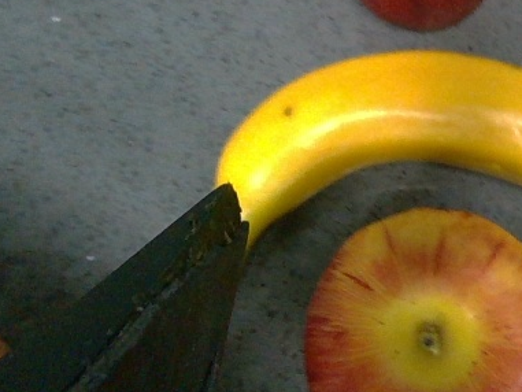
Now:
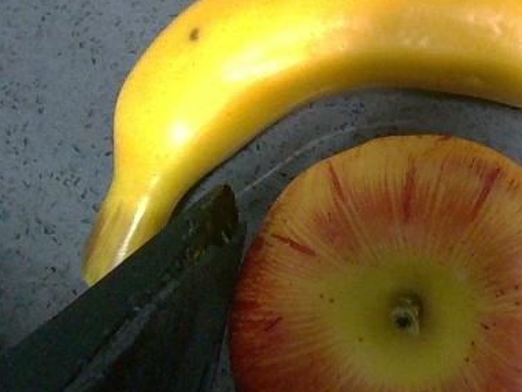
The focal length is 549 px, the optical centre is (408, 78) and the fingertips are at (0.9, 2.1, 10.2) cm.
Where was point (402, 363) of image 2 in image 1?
[424, 372]
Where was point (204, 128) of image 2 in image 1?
[288, 182]
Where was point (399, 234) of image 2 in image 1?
[430, 282]
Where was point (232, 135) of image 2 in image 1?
[305, 188]
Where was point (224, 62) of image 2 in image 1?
[309, 135]
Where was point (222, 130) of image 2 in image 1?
[300, 185]
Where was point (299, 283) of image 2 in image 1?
[359, 308]
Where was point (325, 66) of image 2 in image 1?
[383, 144]
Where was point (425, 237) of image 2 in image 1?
[448, 286]
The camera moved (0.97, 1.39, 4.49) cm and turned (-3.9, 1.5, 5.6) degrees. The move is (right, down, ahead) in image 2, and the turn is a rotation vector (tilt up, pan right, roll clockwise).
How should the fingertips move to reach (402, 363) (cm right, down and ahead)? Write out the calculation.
In image 1: (424, 372)
Lens distortion: small
With the camera's turn undone = (424, 372) rotated by (3.9, -1.5, -5.6) degrees = (435, 323)
Disparity in y = 323 - 363 = -40 px
Pixels from centre = 323 - 78 = 245 px
Depth = (focal length * move down - pixels from centre * move ahead) / disparity = (549 * 1.39 - 245 * 4.49) / (-40) = (763.11 - 1100.05) / (-40) = -336.94 / (-40) = 8.4 cm
Right of the camera = (x - centre x) * depth / focal length = (402 - 408) * 8.4 / 549 = -0.1 cm
Down from the camera = (y - centre y) * depth / focal length = (363 - 78) * 8.4 / 549 = 4.4 cm
From the fingertips = (right, down, depth) - fingertips = (-0.1, 4.4, 8.4) - (0.9, 2.1, 10.2) = (-1.0, 2.3, -1.8) cm
Would the fingertips close on that exact spot? maybe
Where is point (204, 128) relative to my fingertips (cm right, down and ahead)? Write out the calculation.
In image 1: (288, 182)
Lens distortion: small
With the camera's turn undone = (288, 182) rotated by (3.9, -1.5, -5.6) degrees = (283, 156)
Disparity in x = 283 - 204 = 79 px
Pixels from centre = 283 - 408 = -125 px
Depth = (focal length * move right - pixels from centre * move ahead) / disparity = (549 * 0.97 - (-125) * 4.49) / 79 = (532.53 - (-561.25)) / 79 = 1093.78 / 79 = 13.8 cm
Right of the camera = (x - centre x) * depth / focal length = (204 - 408) * 13.8 / 549 = -5.1 cm
Down from the camera = (y - centre y) * depth / focal length = (128 - 78) * 13.8 / 549 = 1.3 cm
From the fingertips = (right, down, depth) - fingertips = (-5.1, 1.3, 13.8) - (0.9, 2.1, 10.2) = (-6.0, -0.8, 3.6) cm
Would the fingertips close on that exact spot? no
